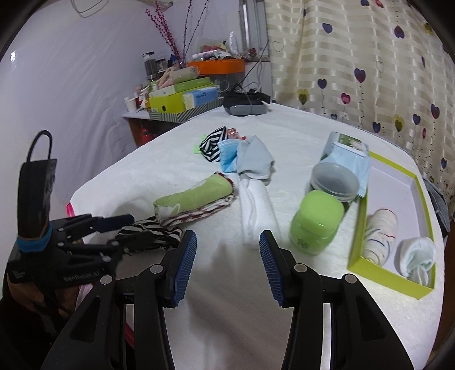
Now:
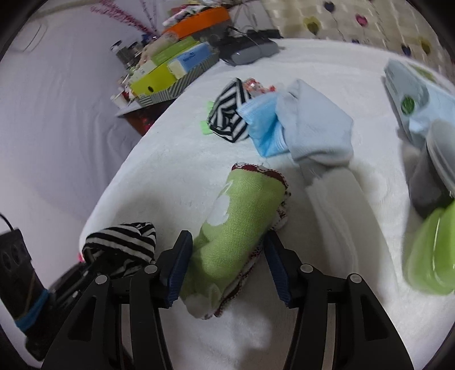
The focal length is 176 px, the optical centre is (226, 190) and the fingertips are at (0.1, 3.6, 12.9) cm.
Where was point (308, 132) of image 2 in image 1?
[246, 160]
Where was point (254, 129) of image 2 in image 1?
[222, 155]
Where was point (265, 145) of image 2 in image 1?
[226, 166]
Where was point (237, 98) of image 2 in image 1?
[220, 137]
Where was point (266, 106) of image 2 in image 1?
[232, 145]
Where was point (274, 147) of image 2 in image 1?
[230, 167]
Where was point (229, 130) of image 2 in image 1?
[210, 154]
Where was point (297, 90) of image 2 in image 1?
[251, 140]
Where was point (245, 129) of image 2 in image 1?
[219, 155]
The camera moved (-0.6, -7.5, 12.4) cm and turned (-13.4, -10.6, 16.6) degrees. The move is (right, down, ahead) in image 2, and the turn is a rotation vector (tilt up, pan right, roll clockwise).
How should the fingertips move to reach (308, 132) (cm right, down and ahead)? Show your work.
Same point in image 1: (246, 160)
Lens distortion: too large to triangulate
Depth by eye: about 11.4 cm
Right of the camera: about 6.1 cm
Down from the camera: about -4.3 cm
From the fingertips = (right, down, depth) - fingertips = (6.1, -4.3, 11.4) - (0.1, 3.6, 12.9) = (6.0, -7.9, -1.5) cm
Between the fingers? no
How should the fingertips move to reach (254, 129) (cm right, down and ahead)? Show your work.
Same point in image 1: (222, 155)
Lens distortion: too large to triangulate
Depth by eye: about 14.6 cm
Right of the camera: about 2.5 cm
Down from the camera: about -5.3 cm
From the fingertips = (right, down, depth) - fingertips = (2.5, -5.3, 14.6) - (0.1, 3.6, 12.9) = (2.4, -8.9, 1.7) cm
Between the fingers? no
